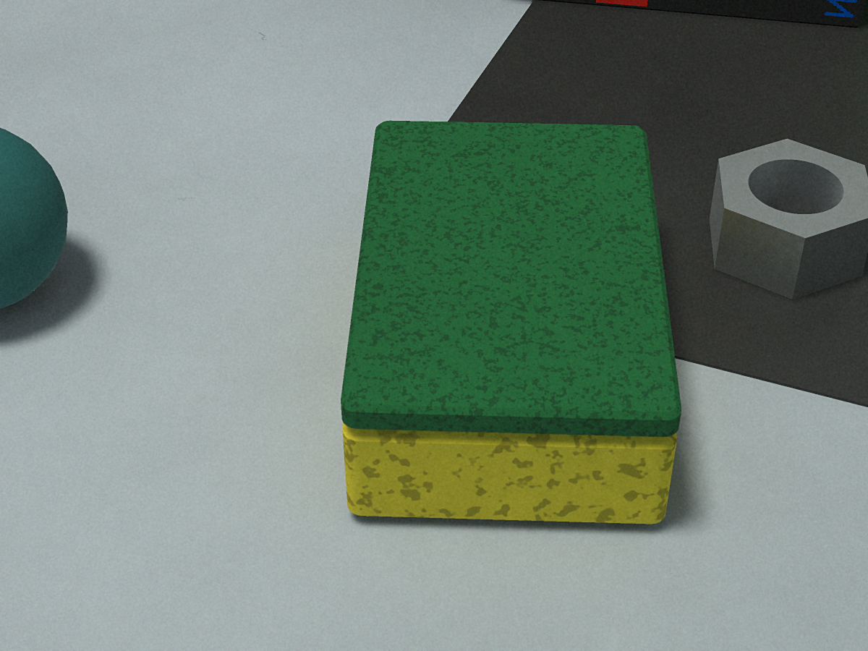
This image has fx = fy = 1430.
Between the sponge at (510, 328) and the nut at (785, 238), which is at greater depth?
the nut
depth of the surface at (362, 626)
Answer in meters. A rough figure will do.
about 0.25 meters
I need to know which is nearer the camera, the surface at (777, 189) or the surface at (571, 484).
the surface at (571, 484)
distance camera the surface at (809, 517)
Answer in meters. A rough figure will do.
about 0.26 meters
